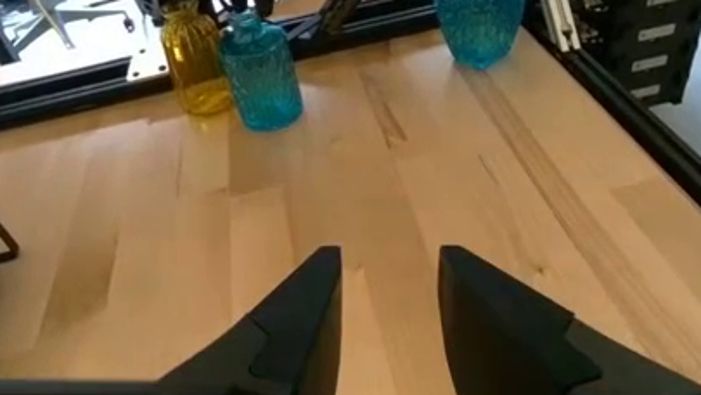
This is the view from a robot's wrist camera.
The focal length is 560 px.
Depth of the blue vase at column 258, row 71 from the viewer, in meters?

0.494 m, roughly.

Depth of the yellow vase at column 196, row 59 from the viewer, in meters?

0.524 m, roughly.

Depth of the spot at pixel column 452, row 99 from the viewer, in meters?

0.521 m, roughly.

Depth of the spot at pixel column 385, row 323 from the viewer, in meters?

0.359 m, roughly.

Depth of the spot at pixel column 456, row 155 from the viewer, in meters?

0.464 m, roughly.

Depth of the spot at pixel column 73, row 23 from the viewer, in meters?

2.393 m, roughly.

